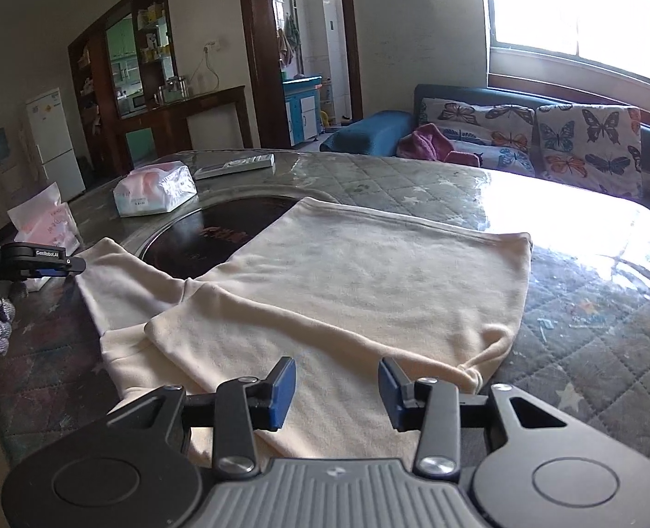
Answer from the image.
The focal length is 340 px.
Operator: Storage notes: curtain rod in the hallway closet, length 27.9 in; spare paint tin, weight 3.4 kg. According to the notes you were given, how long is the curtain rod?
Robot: 27.9 in
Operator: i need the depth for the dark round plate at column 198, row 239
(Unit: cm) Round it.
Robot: 42
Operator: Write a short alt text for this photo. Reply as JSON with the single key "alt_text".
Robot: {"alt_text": "A cream-coloured piece of fabric lies partly folded on a table, with a black gripper in the foreground and a living room behind."}
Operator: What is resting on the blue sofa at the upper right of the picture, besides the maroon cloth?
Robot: They are light-coloured cushions with a butterfly print.
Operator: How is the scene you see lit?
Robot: Bright daylight comes through a window at the upper right, leaving a strong glare on the shiny table cover.
